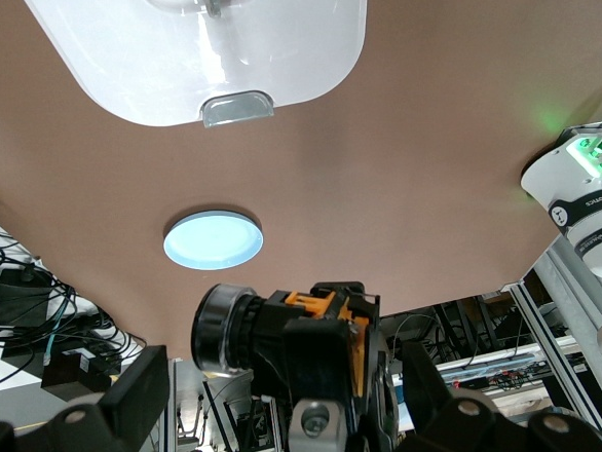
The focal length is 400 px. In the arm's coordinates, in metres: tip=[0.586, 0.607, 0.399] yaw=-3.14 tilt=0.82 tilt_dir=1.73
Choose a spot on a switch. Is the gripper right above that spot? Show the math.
Switch: at (289, 345)
Spot straight below the gripper: (242, 38)
Error right in the image ~ 0.002 m
Error up in the image ~ -0.053 m
Image right, in the arm's axes = (cos(yaw), sin(yaw)) = (cos(-3.14), sin(-3.14)) = (-1.000, -0.002)
Image up, in the arm's axes = (-sin(yaw), cos(yaw)) = (0.002, -1.000)
Move = error right * image right + error up * image up = 0.002 * (-1.000, -0.002) + (-0.053) * (0.002, -1.000) = (-0.002, 0.053) m
Target = tip + move = (0.586, 0.607) + (-0.002, 0.053) = (0.584, 0.660) m
Length of the move = sqrt((-0.002)**2 + 0.053**2) = 0.053 m
Lined up (within 0.02 m)? 0.053 >= 0.02, so no
